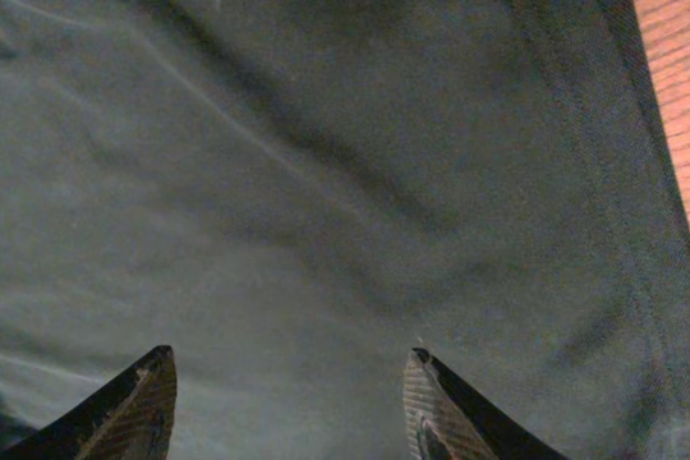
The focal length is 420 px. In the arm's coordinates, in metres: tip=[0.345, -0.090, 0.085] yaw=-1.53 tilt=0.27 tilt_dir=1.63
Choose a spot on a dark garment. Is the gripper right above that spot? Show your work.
Dark garment: pixel (293, 187)
Where the gripper would land: (353, 216)
Gap right in the picture ≈ -0.028 m
Gap up in the picture ≈ 0.010 m
Picture right, in the arm's axes = (cos(yaw), sin(yaw)) = (cos(-1.53), sin(-1.53)) = (0.041, -0.999)
Picture up, in the arm's axes = (-sin(yaw), cos(yaw)) = (0.999, 0.041)
Move = gap right × picture right + gap up × picture up = -0.028 × (0.041, -0.999) + 0.010 × (0.999, 0.041) = (0.009, 0.028) m
Target = tip + move = (0.345, -0.090) + (0.009, 0.028) = (0.354, -0.062) m
Distance to move = √(0.009² + 0.028²) = 0.029 m
Lined up (within 0.02 m)? 0.029 ≥ 0.02, so no
